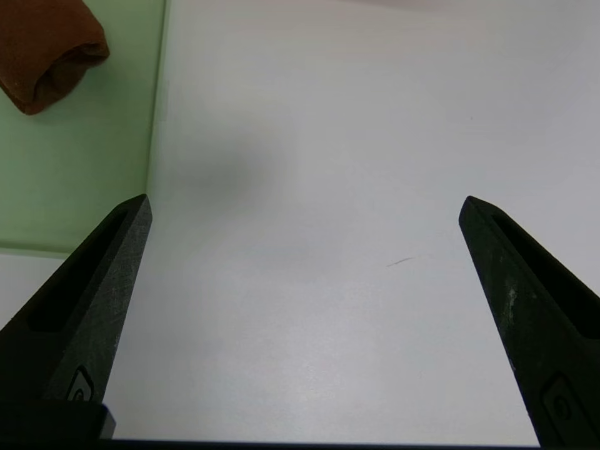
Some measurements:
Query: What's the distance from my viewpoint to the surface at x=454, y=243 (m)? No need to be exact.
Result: About 0.34 meters
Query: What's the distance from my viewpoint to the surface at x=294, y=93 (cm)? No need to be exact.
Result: About 32 centimeters
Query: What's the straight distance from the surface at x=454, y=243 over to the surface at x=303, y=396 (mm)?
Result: About 170 millimeters
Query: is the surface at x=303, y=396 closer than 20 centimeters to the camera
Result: No
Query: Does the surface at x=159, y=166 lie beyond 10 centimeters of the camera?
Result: Yes
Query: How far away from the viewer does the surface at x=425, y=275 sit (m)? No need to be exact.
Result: About 0.33 meters
